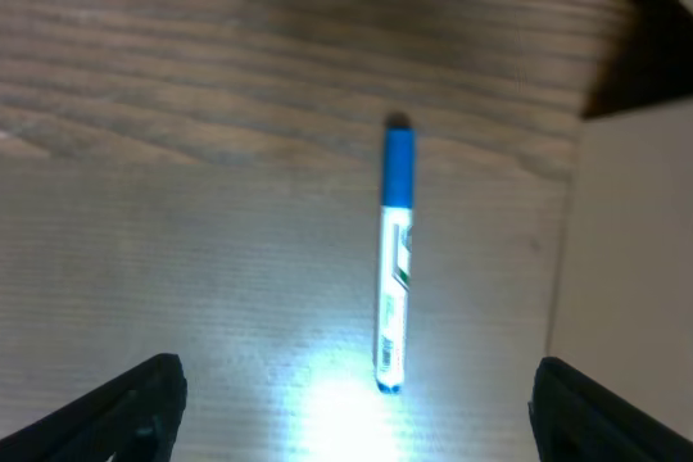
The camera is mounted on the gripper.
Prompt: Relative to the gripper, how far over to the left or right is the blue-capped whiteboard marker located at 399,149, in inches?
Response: Best guess: 0.9 inches to the right.

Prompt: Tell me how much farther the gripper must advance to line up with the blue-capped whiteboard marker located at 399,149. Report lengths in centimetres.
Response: The blue-capped whiteboard marker located at 399,149 is 13.3 centimetres ahead.

